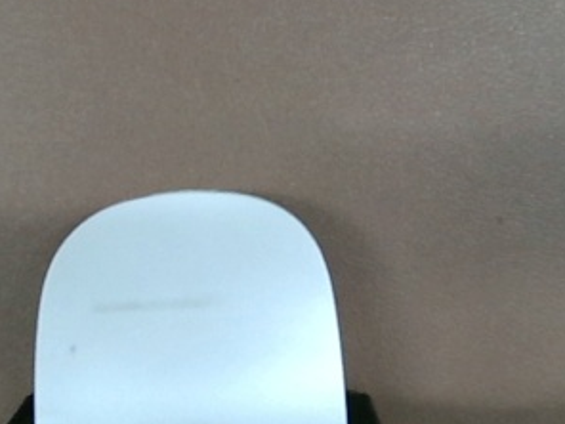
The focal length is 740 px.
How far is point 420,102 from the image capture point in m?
0.148

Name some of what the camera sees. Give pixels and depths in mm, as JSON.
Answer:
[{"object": "mouse", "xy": [188, 333], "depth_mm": 139}]

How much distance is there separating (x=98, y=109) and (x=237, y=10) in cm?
3.4

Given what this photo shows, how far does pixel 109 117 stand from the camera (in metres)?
0.147

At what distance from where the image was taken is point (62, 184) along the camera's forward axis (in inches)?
5.83

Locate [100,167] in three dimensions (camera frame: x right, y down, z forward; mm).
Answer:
(-37, -9, 148)

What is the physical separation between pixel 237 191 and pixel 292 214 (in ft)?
0.042

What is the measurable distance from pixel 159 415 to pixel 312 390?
0.028 meters

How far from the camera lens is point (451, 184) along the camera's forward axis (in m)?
0.150

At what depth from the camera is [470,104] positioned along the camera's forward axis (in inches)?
5.84

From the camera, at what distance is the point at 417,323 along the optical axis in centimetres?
15.3

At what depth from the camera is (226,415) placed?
0.138 m

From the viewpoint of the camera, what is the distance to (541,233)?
0.151m

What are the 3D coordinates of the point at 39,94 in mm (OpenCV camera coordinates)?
(-49, -24, 146)

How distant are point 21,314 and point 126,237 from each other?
30 millimetres
